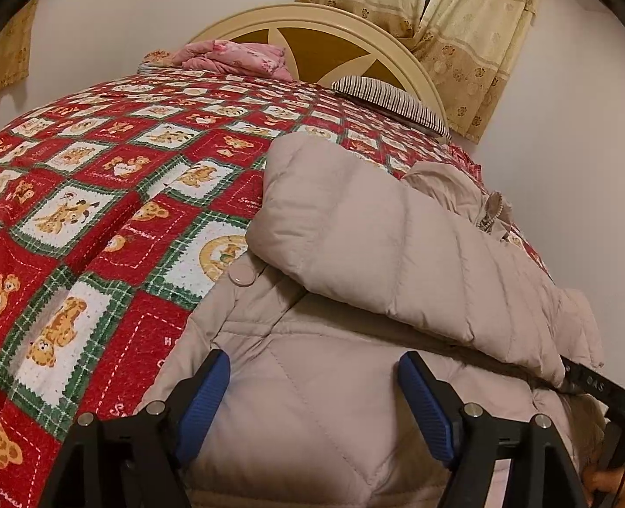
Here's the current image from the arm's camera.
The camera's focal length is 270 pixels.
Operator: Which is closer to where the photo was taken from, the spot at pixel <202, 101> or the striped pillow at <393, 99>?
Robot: spot at pixel <202, 101>
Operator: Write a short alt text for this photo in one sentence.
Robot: A gripper reaches toward a folded beige quilted jacket on a bed with a red, teddy-bear-patterned cover.
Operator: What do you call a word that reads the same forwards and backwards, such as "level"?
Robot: A word that reads the same in both directions is called a palindrome.
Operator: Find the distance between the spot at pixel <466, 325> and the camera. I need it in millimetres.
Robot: 123
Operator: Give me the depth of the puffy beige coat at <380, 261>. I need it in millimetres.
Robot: 131
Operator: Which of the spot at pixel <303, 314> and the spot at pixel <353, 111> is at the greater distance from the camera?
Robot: spot at pixel <353, 111>
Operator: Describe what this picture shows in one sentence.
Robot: A two-fingered black gripper with blue pads is in front of a folded beige puffy jacket on a bed with a patterned red, green and white cover, a rounded headboard and floral curtains behind it.
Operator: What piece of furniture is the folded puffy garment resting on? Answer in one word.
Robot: Bed
